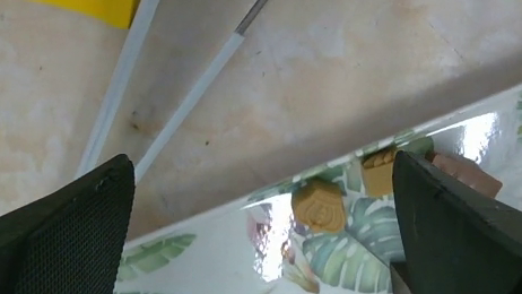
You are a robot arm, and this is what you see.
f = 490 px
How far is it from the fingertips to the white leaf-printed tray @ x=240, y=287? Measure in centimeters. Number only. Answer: 14.2
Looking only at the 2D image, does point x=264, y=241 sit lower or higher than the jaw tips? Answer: lower
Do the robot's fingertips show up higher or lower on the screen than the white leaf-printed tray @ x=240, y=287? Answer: higher
